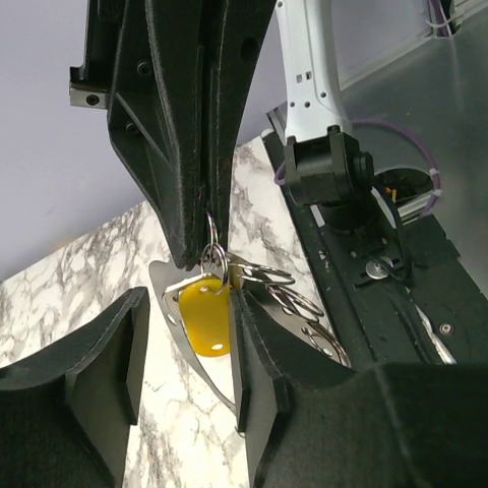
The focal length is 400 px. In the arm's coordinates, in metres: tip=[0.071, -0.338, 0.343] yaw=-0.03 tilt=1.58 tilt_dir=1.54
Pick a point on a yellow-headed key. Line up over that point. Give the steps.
Yellow-headed key: pixel (205, 320)
Going straight down, the gripper lands at: (188, 299)
Error right in the picture ≈ 0.003 m
Error up in the picture ≈ -0.007 m
Picture right, in the arm's axes = (cos(yaw), sin(yaw)) = (cos(-0.03), sin(-0.03)) = (1.000, -0.030)
Picture up, in the arm's axes = (-sin(yaw), cos(yaw)) = (0.030, 1.000)
Move = error right × picture right + error up × picture up = 0.003 × (1.000, -0.030) + (-0.007) × (0.030, 1.000) = (0.003, -0.007) m
New position = tip + move = (0.071, -0.338) + (0.003, -0.007) = (0.074, -0.345) m
Distance to move = √(0.003² + (-0.007)²) = 0.008 m
Lined up to begin with (within 0.02 m)? 0.008 < 0.02, so yes
